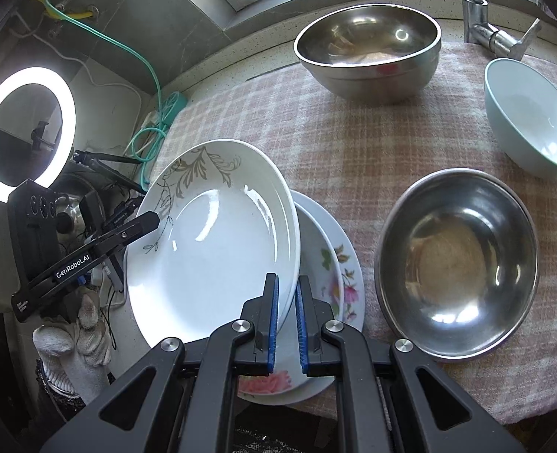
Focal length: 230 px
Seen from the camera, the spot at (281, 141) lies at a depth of 24.6 cm.
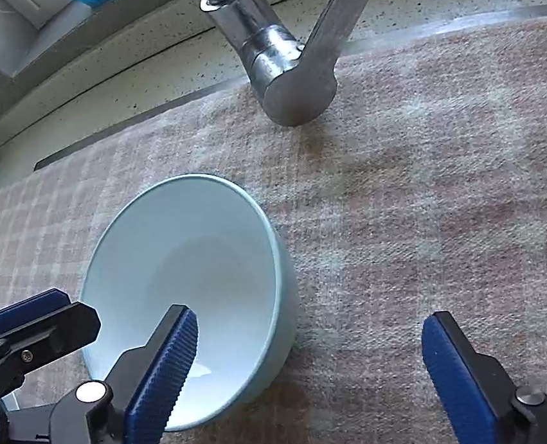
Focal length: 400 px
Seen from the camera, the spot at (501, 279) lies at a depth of 14.9 cm.
